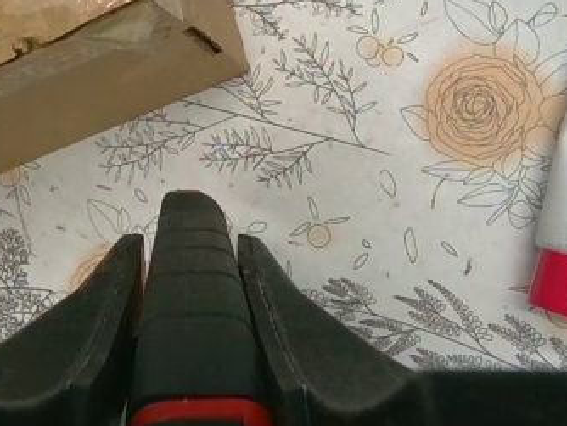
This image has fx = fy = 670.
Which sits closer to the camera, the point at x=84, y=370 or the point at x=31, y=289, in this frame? The point at x=84, y=370.
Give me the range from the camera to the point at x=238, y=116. 27.8 cm.
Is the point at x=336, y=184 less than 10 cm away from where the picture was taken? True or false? False.
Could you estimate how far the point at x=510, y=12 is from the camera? 25.4 cm.
